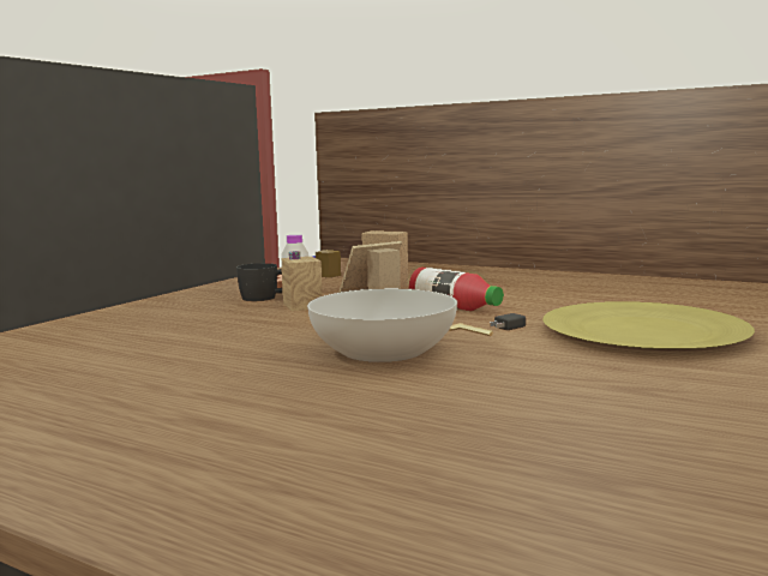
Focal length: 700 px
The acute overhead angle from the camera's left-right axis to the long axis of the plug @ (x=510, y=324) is 36 degrees.
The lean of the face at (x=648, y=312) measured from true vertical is 80 degrees.
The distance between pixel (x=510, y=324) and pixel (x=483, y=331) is 46 mm.
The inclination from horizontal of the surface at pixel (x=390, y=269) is 90 degrees.
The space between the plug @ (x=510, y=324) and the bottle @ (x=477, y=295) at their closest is 51 mm.
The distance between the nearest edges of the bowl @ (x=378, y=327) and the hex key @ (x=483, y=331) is 50 mm.
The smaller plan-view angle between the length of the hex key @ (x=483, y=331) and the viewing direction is 39 degrees.
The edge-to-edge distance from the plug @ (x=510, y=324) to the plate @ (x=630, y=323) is 24 mm.
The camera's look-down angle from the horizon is 11 degrees.
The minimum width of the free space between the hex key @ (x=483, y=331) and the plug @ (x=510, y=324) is 18 mm.
